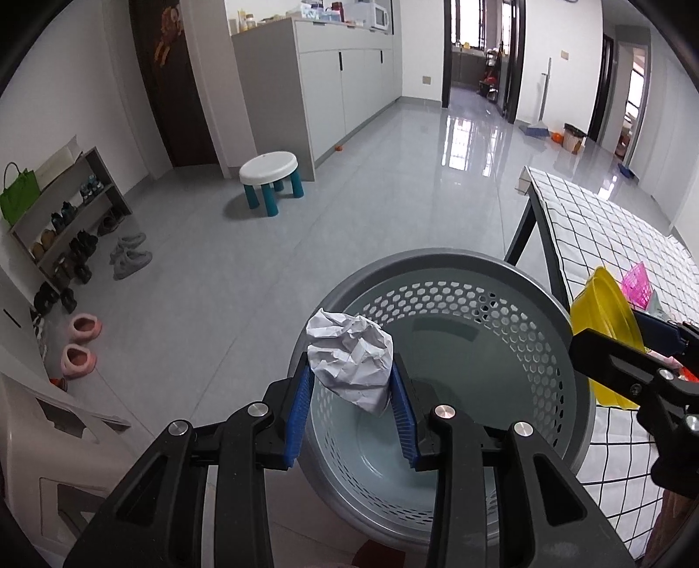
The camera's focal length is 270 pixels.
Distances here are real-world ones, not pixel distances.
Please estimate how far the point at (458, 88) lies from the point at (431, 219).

about 412.9 cm

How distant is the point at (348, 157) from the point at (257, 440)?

about 157.4 cm

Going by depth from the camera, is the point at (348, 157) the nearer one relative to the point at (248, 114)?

no

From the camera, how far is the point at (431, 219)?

about 103.1 cm

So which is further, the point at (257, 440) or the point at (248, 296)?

the point at (248, 296)

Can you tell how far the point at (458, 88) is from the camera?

about 327.4 cm

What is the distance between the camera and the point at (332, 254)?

about 92.2 cm

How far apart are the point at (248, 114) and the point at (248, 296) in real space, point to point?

about 92.5 cm

